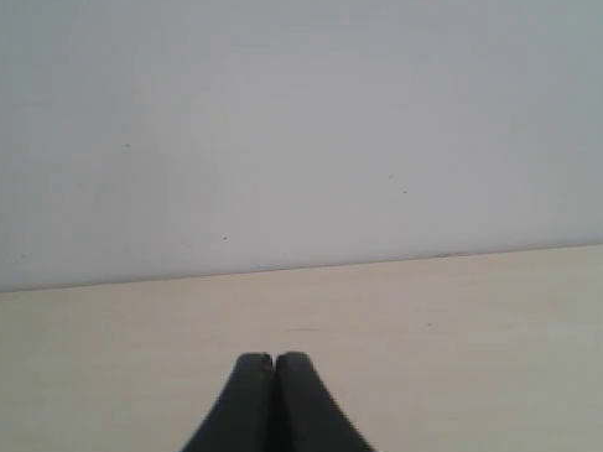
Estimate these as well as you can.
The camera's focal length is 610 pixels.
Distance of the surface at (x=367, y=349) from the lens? 55.8 cm, roughly.
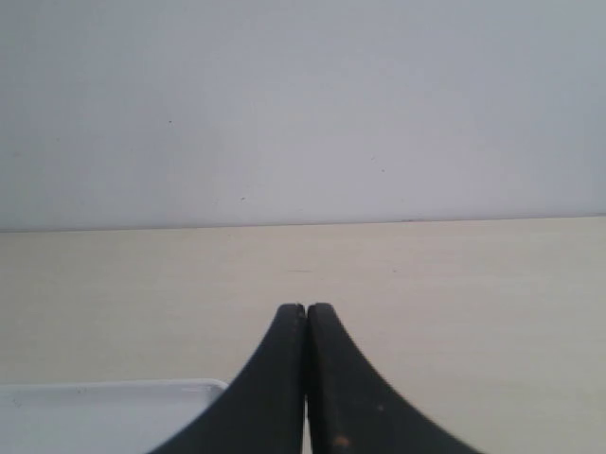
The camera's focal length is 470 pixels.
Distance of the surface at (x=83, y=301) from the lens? 55.6 cm, roughly.
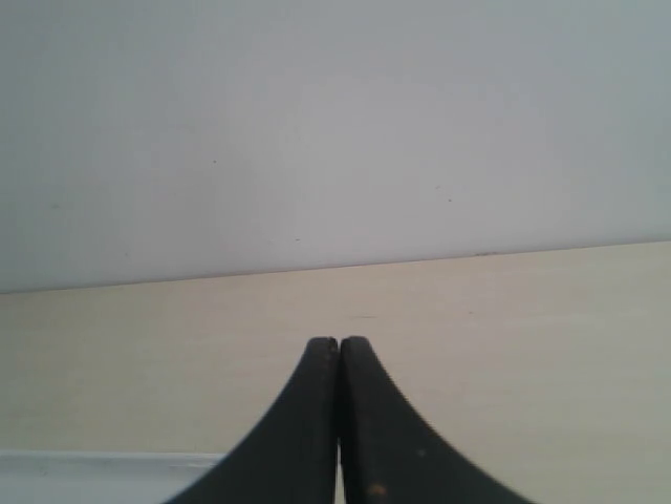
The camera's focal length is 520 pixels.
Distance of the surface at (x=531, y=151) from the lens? 66.4 cm, roughly.
